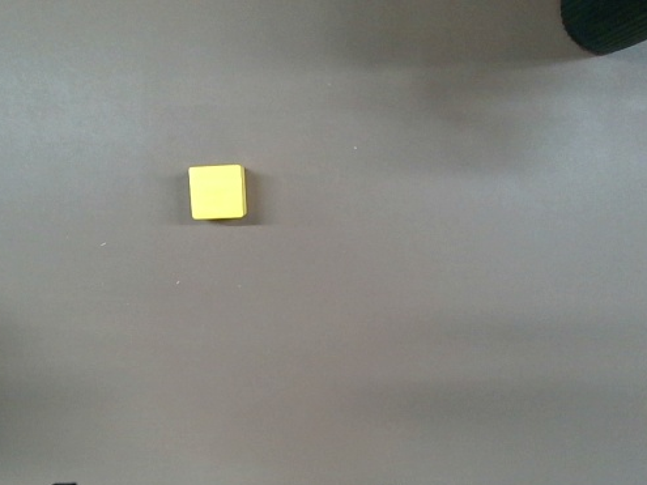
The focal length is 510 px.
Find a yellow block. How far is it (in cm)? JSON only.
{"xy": [217, 186], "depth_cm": 47.9}
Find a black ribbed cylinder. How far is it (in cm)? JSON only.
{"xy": [604, 26], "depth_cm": 43.0}
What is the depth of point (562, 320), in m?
0.55
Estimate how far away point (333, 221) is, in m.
0.53
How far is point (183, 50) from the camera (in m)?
0.50
